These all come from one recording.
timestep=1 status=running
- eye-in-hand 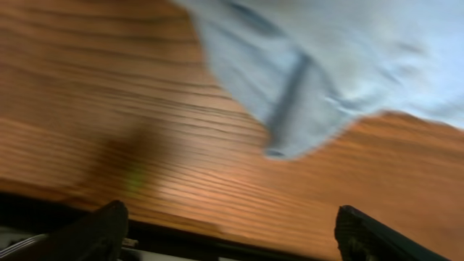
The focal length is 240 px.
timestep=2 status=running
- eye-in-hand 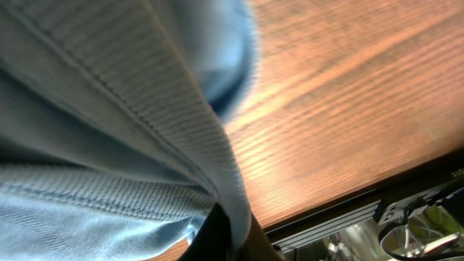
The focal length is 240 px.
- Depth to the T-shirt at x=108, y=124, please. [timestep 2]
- 99 mm.
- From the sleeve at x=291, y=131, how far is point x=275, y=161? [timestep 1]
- 29 mm.
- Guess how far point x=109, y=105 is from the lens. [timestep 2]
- 94 mm.
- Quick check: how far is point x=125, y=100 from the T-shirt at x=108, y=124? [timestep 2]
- 15 mm.
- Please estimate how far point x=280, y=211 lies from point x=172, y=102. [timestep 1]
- 139 mm.
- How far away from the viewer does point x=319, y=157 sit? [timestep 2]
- 200 mm.
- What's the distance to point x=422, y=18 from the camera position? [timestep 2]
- 126 mm.
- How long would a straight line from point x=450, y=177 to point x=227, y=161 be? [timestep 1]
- 186 mm.
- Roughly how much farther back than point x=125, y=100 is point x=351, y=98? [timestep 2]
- 65 mm.
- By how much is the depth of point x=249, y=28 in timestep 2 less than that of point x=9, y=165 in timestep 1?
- 70 mm.
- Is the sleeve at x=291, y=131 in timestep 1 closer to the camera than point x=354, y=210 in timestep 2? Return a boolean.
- True
